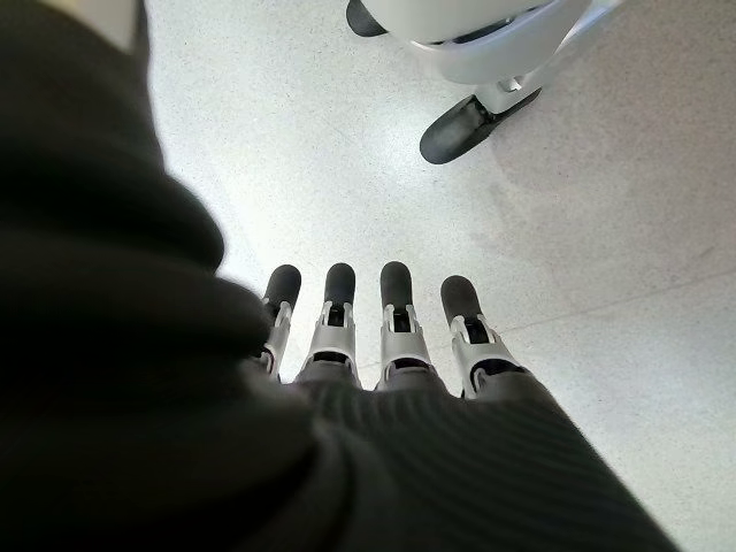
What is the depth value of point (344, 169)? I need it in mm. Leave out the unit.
619
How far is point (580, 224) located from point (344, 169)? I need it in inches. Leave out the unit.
14.8
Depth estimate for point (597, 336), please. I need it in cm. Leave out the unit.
49.9
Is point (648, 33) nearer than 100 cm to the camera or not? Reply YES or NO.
YES
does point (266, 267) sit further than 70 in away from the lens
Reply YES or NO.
NO
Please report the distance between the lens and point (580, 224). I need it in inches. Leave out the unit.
19.0
